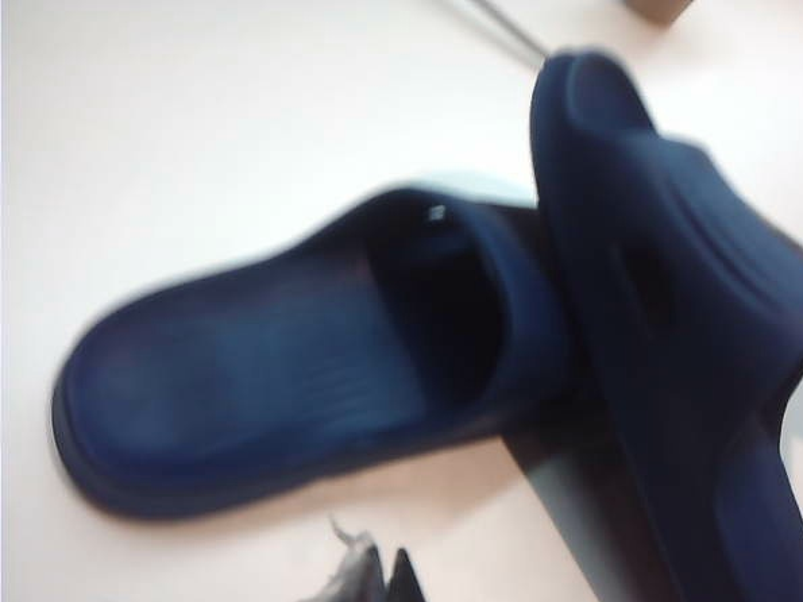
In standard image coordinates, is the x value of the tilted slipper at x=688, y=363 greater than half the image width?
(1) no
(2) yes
2
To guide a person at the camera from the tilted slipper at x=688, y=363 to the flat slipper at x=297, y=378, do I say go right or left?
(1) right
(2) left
2
